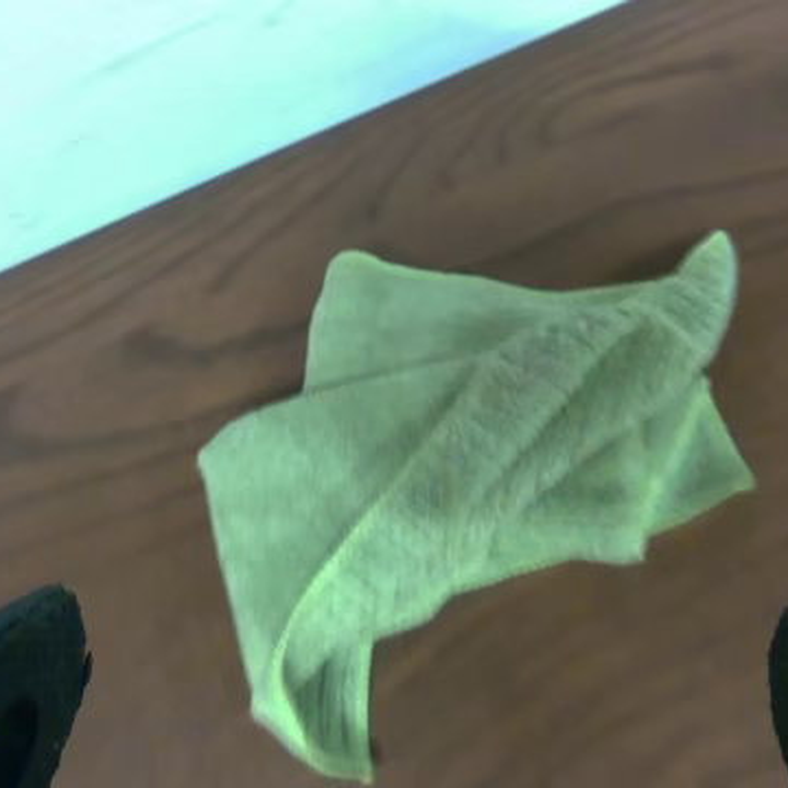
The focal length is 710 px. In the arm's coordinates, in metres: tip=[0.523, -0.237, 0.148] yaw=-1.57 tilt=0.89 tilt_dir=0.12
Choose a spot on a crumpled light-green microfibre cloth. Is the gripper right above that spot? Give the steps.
Crumpled light-green microfibre cloth: pixel (473, 473)
Going straight down, the gripper lands at: (490, 701)
Gap right in the image ~ 0.000 m
Gap up in the image ~ 0.061 m
Image right, in the arm's axes = (cos(yaw), sin(yaw)) = (cos(-1.57), sin(-1.57)) = (0.001, -1.000)
Image up, in the arm's axes = (-sin(yaw), cos(yaw)) = (1.000, 0.001)
Move = gap right * image right + gap up * image up = 0.000 * (0.001, -1.000) + 0.061 * (1.000, 0.001) = (0.061, 0.000) m
New position = tip + move = (0.523, -0.237) + (0.061, 0.000) = (0.584, -0.237) m
Length of the move = sqrt(0.061**2 + 0.000**2) = 0.061 m
Lined up (within 0.02 m)? 0.061 >= 0.02, so no
